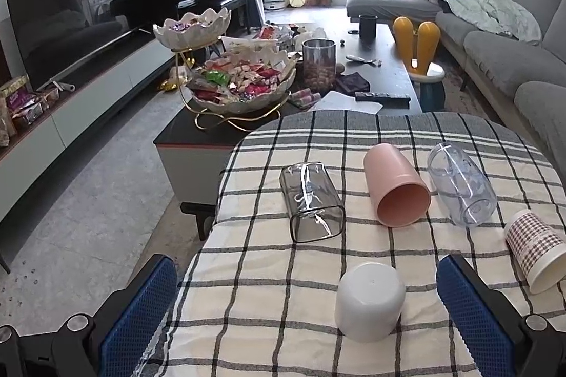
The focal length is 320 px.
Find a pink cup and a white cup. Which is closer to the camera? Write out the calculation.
Pink cup: pixel (396, 185), depth ≈ 35.7 cm
White cup: pixel (370, 301), depth ≈ 25.3 cm
Compare the depths: 25.3 < 35.7
Closer: white cup
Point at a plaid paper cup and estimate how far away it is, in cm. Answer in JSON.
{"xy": [541, 249], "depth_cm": 27.7}
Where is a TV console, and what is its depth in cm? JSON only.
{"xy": [58, 110], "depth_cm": 113.4}
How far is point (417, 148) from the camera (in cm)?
52.4
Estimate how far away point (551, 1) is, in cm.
141.9
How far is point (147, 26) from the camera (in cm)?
207.0
